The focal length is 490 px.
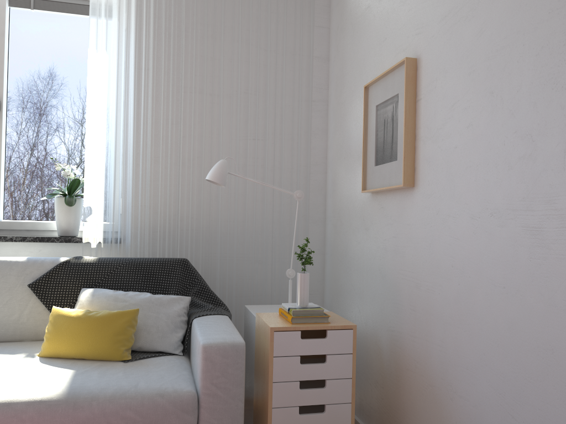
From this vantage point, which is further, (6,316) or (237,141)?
(237,141)

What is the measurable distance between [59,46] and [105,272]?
1482mm

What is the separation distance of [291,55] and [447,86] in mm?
1377

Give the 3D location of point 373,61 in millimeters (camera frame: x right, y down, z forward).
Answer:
(445, -783, 2411)

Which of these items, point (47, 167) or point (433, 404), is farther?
point (47, 167)

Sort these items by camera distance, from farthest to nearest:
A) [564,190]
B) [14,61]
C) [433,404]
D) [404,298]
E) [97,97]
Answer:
[14,61]
[97,97]
[404,298]
[433,404]
[564,190]

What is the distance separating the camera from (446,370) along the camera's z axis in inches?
67.9

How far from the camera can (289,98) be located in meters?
2.93

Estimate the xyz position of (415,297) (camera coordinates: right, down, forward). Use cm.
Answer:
(53, 31, 195)

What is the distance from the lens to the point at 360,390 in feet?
8.09

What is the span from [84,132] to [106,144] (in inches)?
15.6

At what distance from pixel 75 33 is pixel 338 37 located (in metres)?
1.59

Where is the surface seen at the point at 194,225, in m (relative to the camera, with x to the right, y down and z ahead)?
(-0.51, 0.03, 2.81)

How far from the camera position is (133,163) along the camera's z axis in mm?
2740

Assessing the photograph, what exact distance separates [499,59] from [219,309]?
5.19ft

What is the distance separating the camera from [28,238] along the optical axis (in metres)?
2.63

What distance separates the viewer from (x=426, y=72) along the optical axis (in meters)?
1.91

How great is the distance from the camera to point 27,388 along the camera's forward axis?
1683 mm

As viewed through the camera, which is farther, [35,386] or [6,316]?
[6,316]

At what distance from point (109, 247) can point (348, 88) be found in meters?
1.59

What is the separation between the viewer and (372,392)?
232 cm

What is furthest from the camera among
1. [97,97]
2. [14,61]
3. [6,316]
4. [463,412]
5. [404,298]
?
[14,61]

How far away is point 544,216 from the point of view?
1.30m
